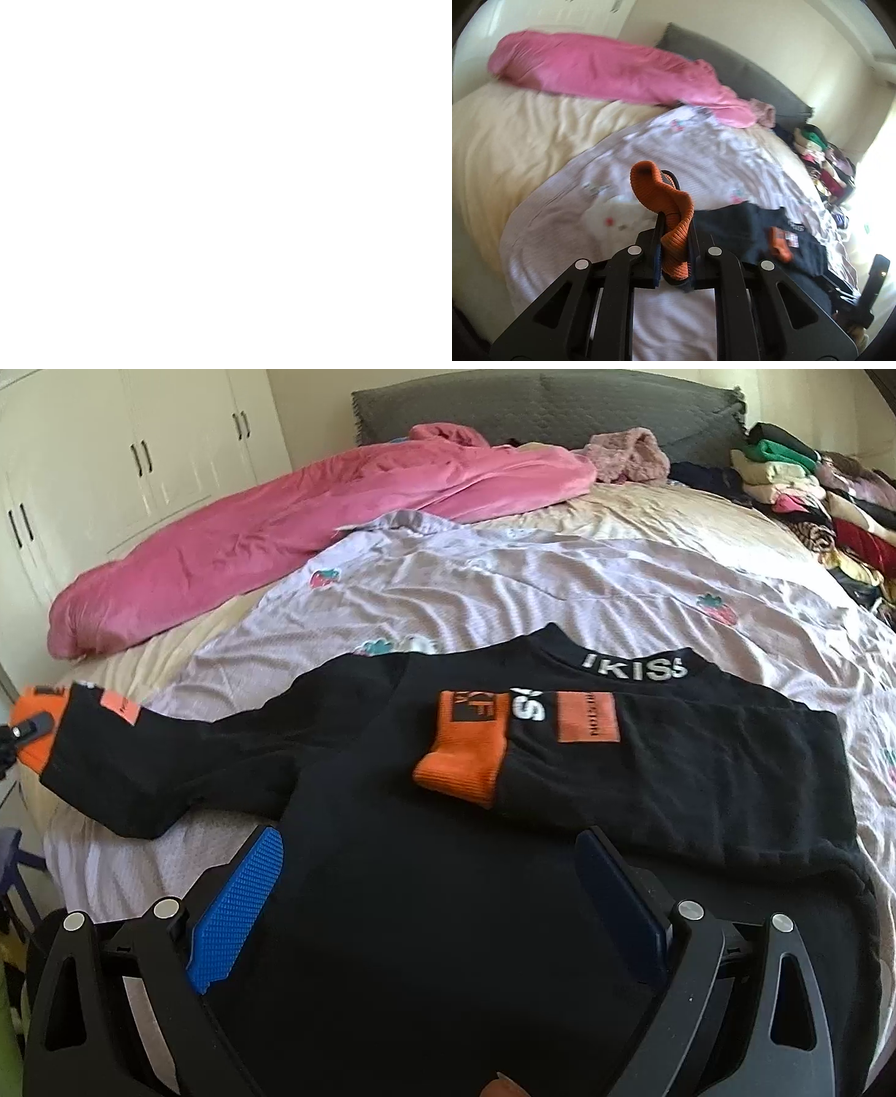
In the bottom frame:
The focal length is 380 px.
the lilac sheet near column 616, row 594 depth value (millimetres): 375
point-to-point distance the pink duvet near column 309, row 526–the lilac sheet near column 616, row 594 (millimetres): 632
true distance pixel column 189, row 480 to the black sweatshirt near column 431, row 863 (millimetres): 2509
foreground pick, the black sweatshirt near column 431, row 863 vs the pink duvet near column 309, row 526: black sweatshirt
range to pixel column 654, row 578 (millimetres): 403
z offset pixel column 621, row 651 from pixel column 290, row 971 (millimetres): 170
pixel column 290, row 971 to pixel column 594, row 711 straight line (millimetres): 246
